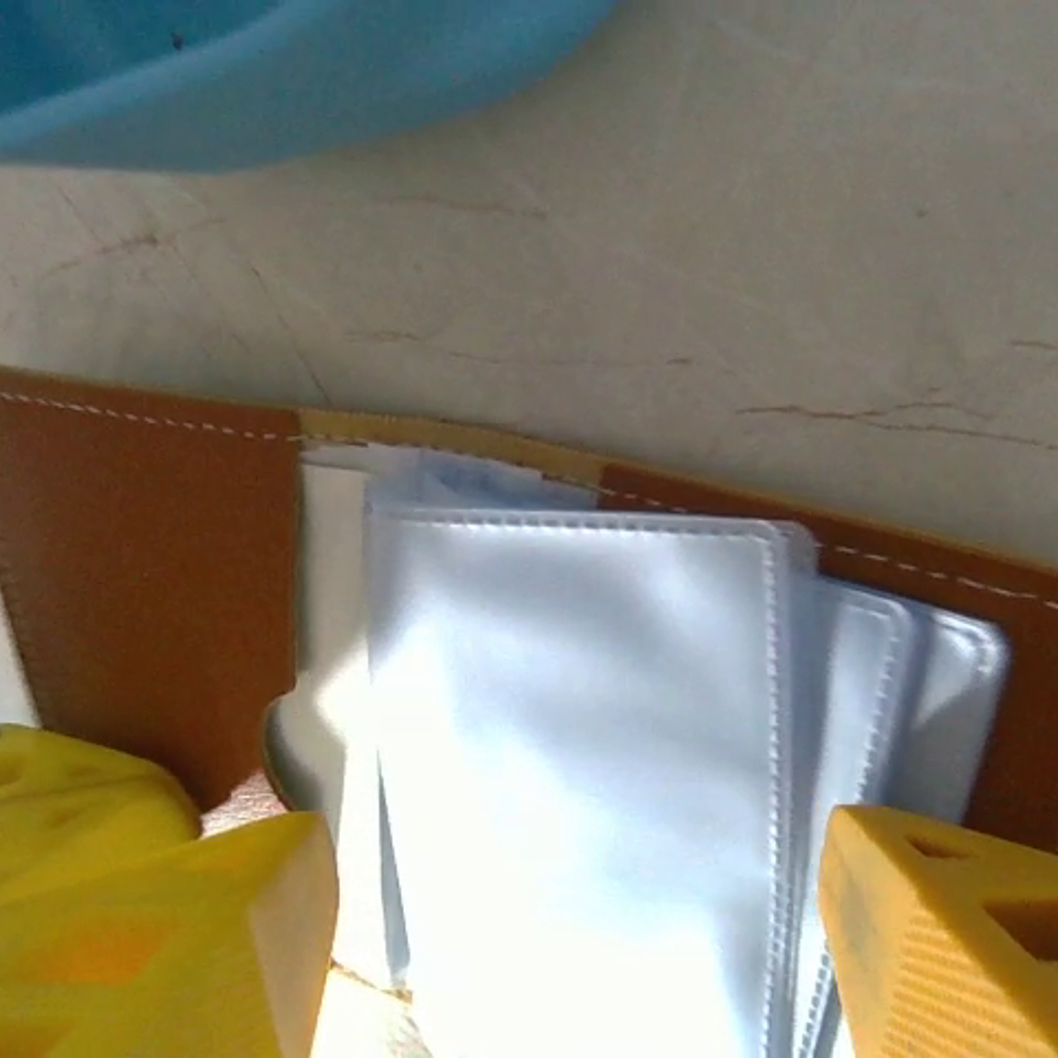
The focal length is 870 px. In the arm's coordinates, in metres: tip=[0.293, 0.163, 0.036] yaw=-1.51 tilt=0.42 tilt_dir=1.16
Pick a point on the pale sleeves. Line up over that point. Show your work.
Pale sleeves: pixel (574, 728)
Where the gripper would land: (610, 804)
Offset right in the image ≈ -0.004 m
Offset up in the image ≈ 0.009 m
Image right, in the arm's axes = (cos(yaw), sin(yaw)) = (cos(-1.51), sin(-1.51)) = (0.061, -0.998)
Image up, in the arm's axes = (-sin(yaw), cos(yaw)) = (0.998, 0.061)
Move = offset right × image right + offset up × image up = -0.004 × (0.061, -0.998) + 0.009 × (0.998, 0.061) = (0.009, 0.005) m
Target = tip + move = (0.293, 0.163) + (0.009, 0.005) = (0.302, 0.168) m
Distance to move = √(0.009² + 0.005²) = 0.010 m
Lined up before moving (within 0.02 m)? 0.010 < 0.02, so yes
